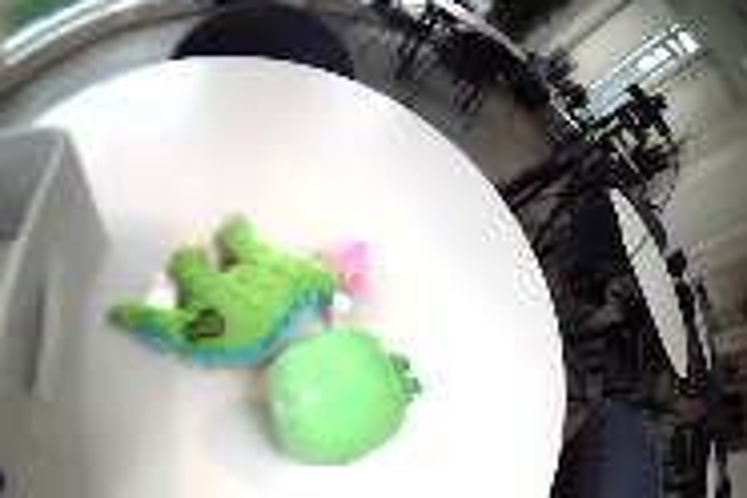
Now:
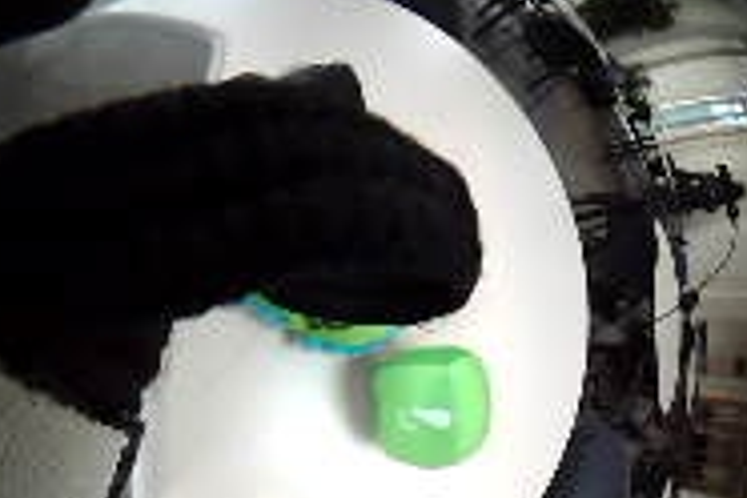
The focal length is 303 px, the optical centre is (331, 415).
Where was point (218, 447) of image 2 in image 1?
[130, 481]
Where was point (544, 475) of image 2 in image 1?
[539, 465]
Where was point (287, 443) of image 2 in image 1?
[194, 469]
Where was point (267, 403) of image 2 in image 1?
[170, 431]
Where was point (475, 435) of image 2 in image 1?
[378, 414]
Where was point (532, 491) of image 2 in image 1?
[529, 486]
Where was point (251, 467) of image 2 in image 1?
out of view
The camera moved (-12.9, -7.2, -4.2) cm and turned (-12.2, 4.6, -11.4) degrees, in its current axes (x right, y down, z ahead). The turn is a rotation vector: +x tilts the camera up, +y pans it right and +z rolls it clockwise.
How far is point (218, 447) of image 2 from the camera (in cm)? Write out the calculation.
In image 1: (130, 481)
Lens distortion: too large to triangulate
Depth ≈ 32.6 cm
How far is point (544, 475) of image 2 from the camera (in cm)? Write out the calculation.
In image 1: (539, 465)
Lens distortion: too large to triangulate
Depth ≈ 52.1 cm
